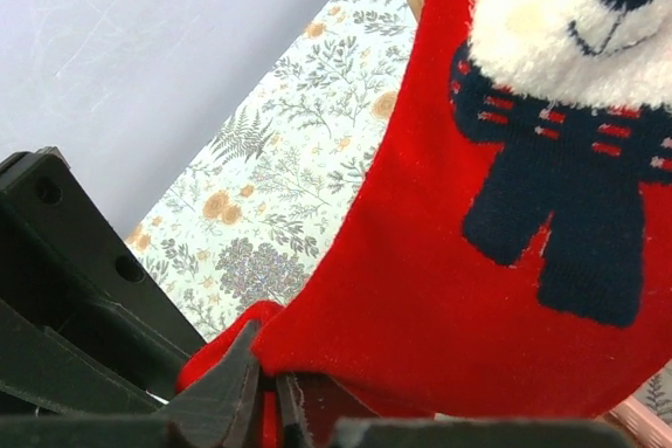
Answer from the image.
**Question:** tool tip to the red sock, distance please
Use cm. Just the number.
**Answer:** 7.6

